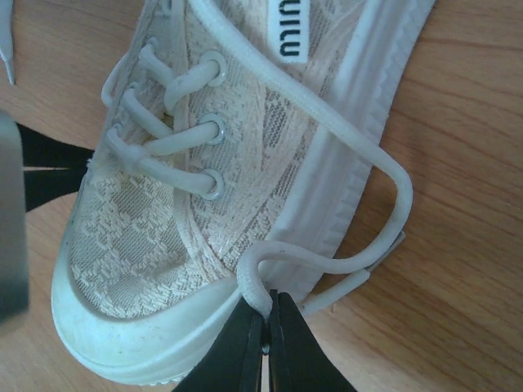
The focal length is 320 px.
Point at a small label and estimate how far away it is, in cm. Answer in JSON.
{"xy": [291, 42], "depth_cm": 8.5}
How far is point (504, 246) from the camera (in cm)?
10.1
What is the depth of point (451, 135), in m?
0.11
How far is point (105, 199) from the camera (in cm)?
11.7
